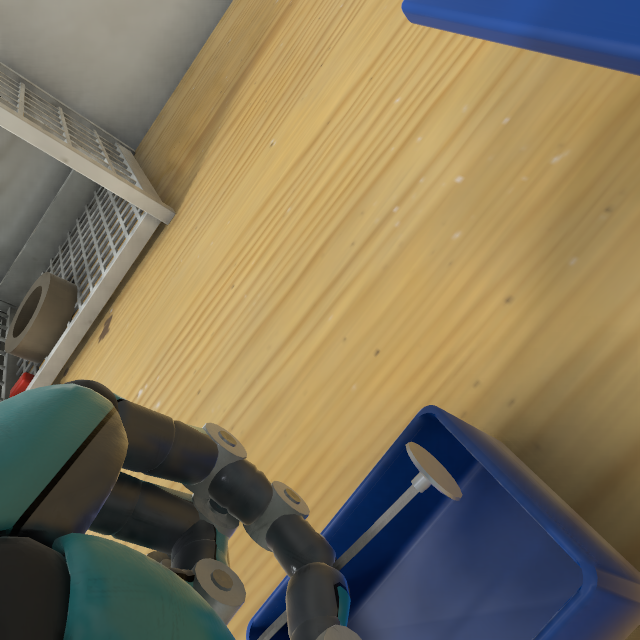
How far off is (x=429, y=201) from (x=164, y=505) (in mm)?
146

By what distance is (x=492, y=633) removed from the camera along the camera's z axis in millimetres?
124

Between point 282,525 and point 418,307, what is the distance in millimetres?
100

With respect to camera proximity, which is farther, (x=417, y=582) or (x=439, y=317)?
(x=439, y=317)

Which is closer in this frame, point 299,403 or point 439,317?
point 439,317

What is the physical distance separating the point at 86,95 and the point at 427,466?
53.3 cm

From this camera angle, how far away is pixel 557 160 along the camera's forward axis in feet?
0.55

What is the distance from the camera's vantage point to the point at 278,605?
137 millimetres

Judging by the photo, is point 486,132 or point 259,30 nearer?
point 486,132

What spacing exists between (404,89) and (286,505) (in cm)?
20.1

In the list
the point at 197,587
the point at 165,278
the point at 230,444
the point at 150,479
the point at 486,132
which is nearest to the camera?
the point at 197,587

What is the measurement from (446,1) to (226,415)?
0.19 meters

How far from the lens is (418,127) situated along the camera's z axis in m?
0.23

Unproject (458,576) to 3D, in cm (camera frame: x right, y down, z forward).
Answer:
(3.4, 6.2, 13.5)

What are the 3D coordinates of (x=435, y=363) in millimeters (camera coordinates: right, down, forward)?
(35, 13, 170)

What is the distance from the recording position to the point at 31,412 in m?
0.07

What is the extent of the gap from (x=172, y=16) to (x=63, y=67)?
0.356ft

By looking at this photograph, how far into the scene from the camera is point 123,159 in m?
0.47

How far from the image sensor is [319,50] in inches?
12.85

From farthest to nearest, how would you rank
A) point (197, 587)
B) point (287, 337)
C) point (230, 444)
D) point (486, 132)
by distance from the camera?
1. point (287, 337)
2. point (486, 132)
3. point (230, 444)
4. point (197, 587)

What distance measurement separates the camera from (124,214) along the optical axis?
0.43m

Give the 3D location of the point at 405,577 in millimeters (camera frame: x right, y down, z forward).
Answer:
(22, 67, 145)

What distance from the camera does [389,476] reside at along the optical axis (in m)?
0.13
